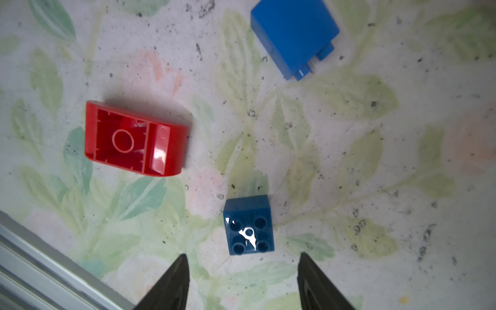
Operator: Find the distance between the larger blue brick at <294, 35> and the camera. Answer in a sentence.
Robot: The z-distance from the camera to the larger blue brick at <294, 35> is 3.7 in.
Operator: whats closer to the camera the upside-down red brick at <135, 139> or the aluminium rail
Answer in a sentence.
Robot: Out of the upside-down red brick at <135, 139> and the aluminium rail, closest to the camera is the upside-down red brick.
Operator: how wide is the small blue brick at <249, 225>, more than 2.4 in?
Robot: nope
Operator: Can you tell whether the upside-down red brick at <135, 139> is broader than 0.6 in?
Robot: yep
